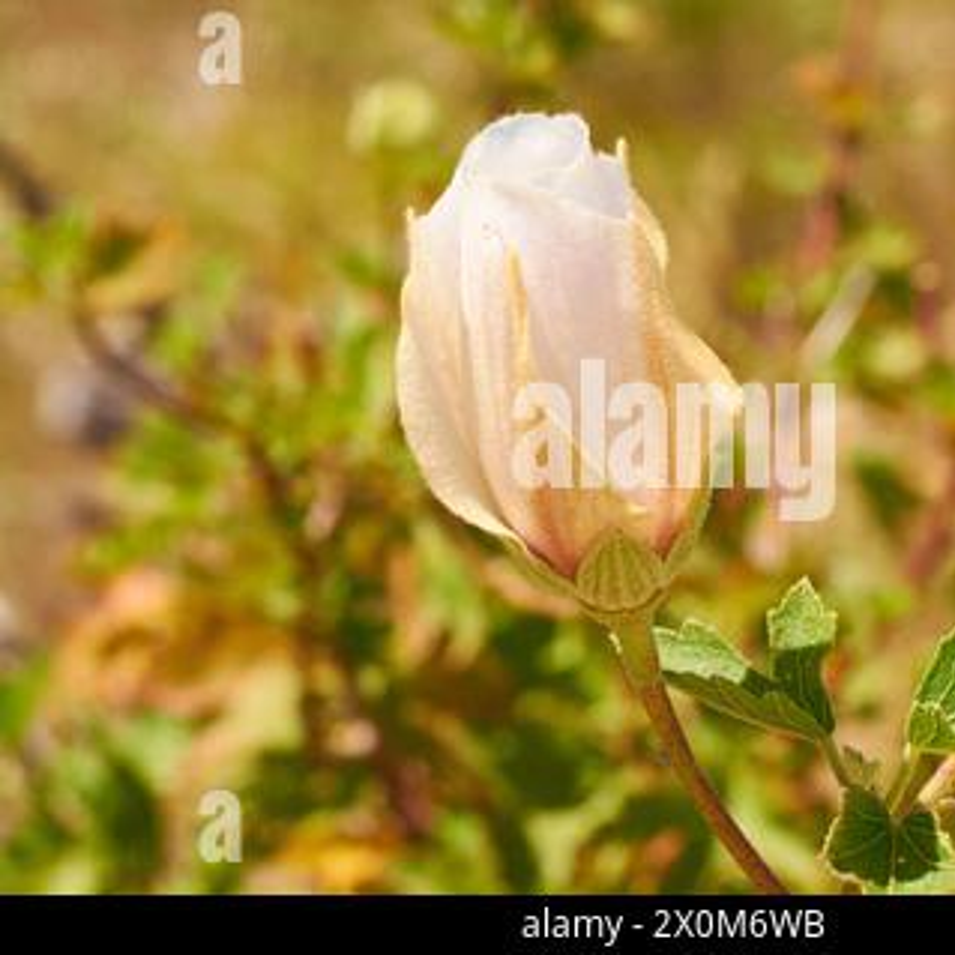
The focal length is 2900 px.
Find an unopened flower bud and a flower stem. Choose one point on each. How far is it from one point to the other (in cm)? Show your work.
Unopened flower bud: pixel (543, 330), depth: about 25.3 cm
Flower stem: pixel (684, 755), depth: about 26.9 cm
Offset across the image: about 4.1 cm
Depth offset = 26.9 - 25.3 = 1.6 cm
Straight-line distance = sqrt(offset across the image^2 + depth offset^2) = sqrt(4.1^2 + 1.6^2) = 4.4 cm
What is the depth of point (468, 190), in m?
0.252
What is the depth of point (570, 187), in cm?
25.3
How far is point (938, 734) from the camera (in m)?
0.259
